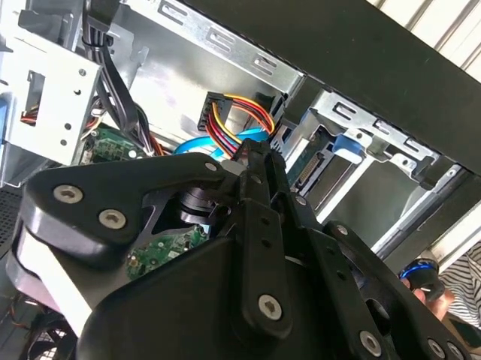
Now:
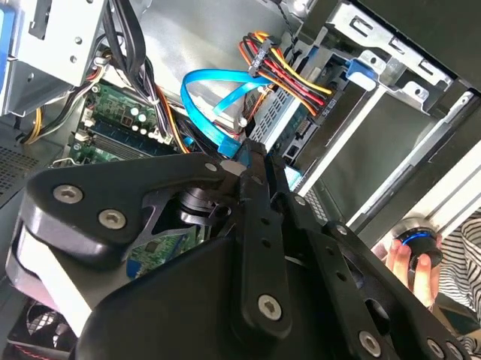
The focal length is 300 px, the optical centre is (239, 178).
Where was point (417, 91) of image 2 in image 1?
[405, 162]
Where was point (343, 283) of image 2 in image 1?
on the gripper
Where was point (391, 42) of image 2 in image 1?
[375, 124]
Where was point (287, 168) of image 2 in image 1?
hidden
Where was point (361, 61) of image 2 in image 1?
[347, 136]
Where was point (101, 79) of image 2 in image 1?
[100, 124]
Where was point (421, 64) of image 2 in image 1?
[406, 142]
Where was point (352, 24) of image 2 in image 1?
[335, 109]
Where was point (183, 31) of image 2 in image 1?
[180, 76]
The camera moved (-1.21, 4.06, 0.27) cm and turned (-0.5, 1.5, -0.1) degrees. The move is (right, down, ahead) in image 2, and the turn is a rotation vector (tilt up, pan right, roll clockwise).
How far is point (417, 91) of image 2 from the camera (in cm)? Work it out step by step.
Same point in image 1: (405, 162)
Lens distortion: small
Corrected for the turn = (405, 162) rotated by (0.5, -1.5, 0.1) degrees = (395, 160)
Disparity in y = 160 - 91 = 69 px
Pixels from centre = 160 - 178 = -18 px
Depth = (focal length * move down - pixels from centre * move ahead) / disparity = (300 * 4.06 - (-18) * 0.27) / 69 = (1218 - (-4.86)) / 69 = 1222.86 / 69 = 17.7 cm
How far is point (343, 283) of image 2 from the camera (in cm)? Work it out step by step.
Same point in image 1: it moves with the camera, so can't triangulate
Depth by eye: about 8.0 cm
